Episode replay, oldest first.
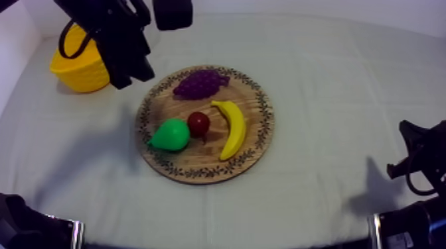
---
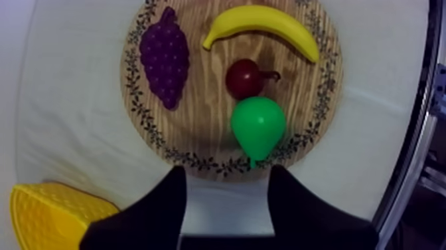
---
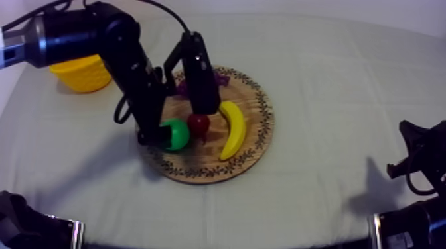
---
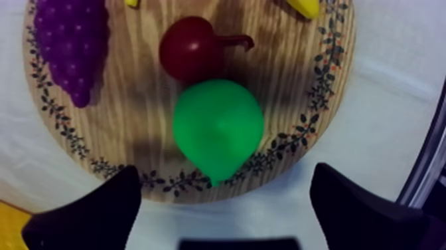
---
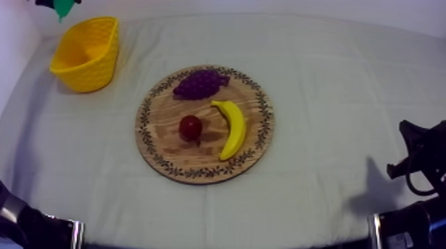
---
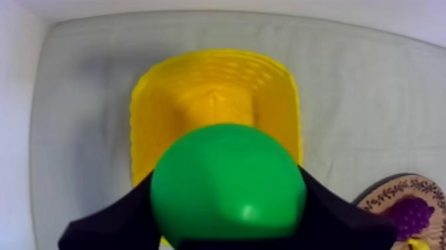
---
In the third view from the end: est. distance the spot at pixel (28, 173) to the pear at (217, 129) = 27.6 centimetres
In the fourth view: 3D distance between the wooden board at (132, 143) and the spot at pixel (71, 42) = 11.5 centimetres
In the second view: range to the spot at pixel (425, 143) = 33.1 centimetres
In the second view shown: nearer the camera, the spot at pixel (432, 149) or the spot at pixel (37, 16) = the spot at pixel (432, 149)
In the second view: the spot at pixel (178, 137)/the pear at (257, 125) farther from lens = the spot at pixel (178, 137)
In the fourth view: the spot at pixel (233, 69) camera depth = 22.1 centimetres
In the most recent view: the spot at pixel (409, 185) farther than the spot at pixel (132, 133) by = 10.3 centimetres
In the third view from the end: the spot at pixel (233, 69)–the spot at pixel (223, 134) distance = 7.1 centimetres
